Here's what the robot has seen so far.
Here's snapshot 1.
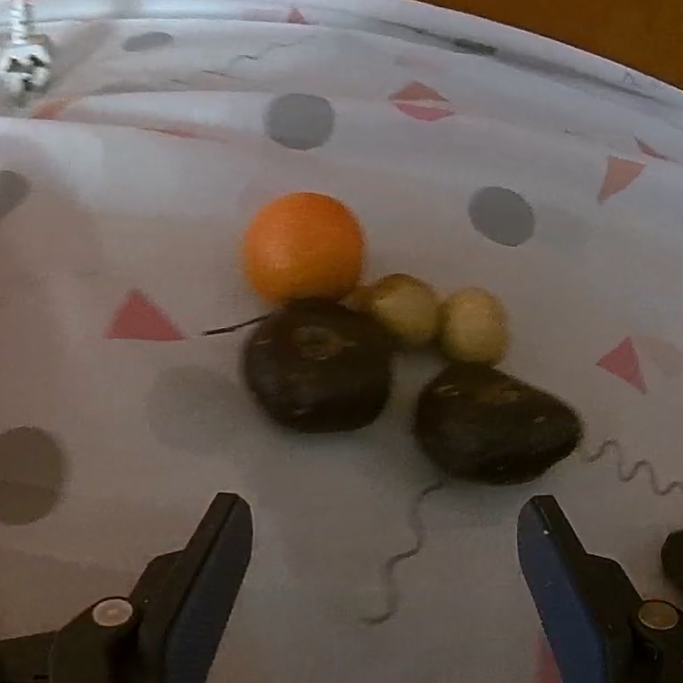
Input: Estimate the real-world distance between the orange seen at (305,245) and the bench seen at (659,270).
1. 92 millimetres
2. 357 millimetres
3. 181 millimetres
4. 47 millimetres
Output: 3
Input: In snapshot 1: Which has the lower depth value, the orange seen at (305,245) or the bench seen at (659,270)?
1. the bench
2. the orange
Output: 2
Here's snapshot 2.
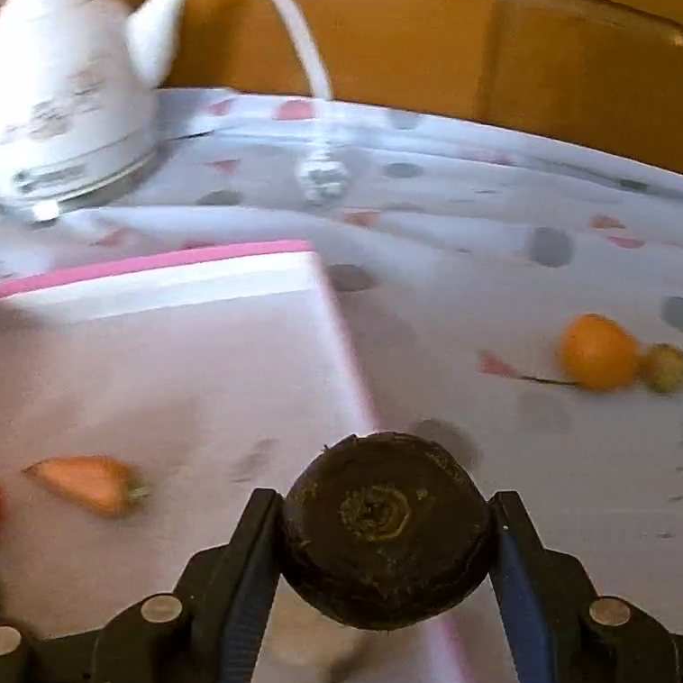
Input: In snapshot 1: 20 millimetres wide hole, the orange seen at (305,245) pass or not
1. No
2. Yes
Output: 1
